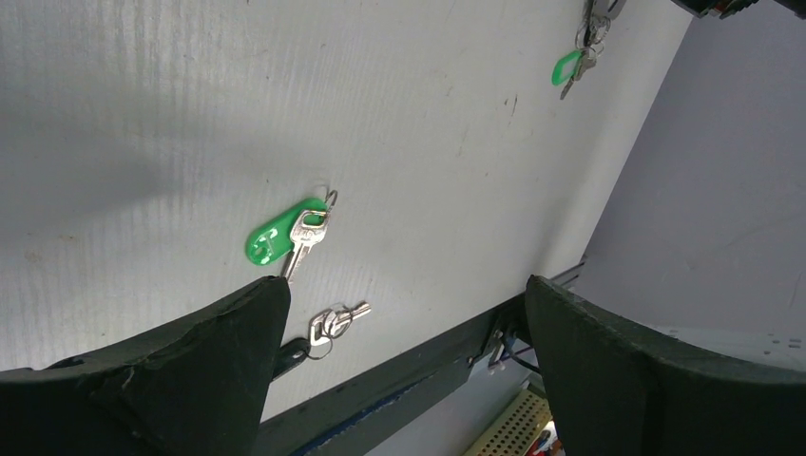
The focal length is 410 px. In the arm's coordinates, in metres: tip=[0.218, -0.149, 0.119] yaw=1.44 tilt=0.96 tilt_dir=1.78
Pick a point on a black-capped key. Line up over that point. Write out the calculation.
Black-capped key: at (328, 325)
Going straight down, the gripper lands at: (248, 204)
Offset right in the picture ≈ 0.034 m
Offset up in the picture ≈ -0.110 m
Picture right, in the arm's axes = (cos(yaw), sin(yaw)) = (cos(1.44), sin(1.44)) = (0.130, 0.991)
Picture up, in the arm's axes = (-sin(yaw), cos(yaw)) = (-0.991, 0.130)
Move = offset right * picture right + offset up * picture up = 0.034 * (0.130, 0.991) + (-0.110) * (-0.991, 0.130) = (0.113, 0.019) m
Goal = tip + move = (0.218, -0.149) + (0.113, 0.019) = (0.331, -0.130) m
Distance to move = sqrt(0.113^2 + 0.019^2) = 0.115 m
Lined up before the move (within 0.02 m)? 0.115 >= 0.02, so no
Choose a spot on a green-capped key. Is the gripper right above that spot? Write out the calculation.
Green-capped key: at (285, 235)
Going straight down, the gripper lands at: (248, 204)
Offset right in the picture ≈ 0.015 m
Offset up in the picture ≈ -0.024 m
Picture right, in the arm's axes = (cos(yaw), sin(yaw)) = (cos(1.44), sin(1.44)) = (0.130, 0.991)
Picture up, in the arm's axes = (-sin(yaw), cos(yaw)) = (-0.991, 0.130)
Move = offset right * picture right + offset up * picture up = 0.015 * (0.130, 0.991) + (-0.024) * (-0.991, 0.130) = (0.026, 0.012) m
Goal = tip + move = (0.218, -0.149) + (0.026, 0.012) = (0.244, -0.137) m
Distance to move = sqrt(0.026^2 + 0.012^2) = 0.029 m
Lined up (within 0.02 m)? 0.029 >= 0.02, so no
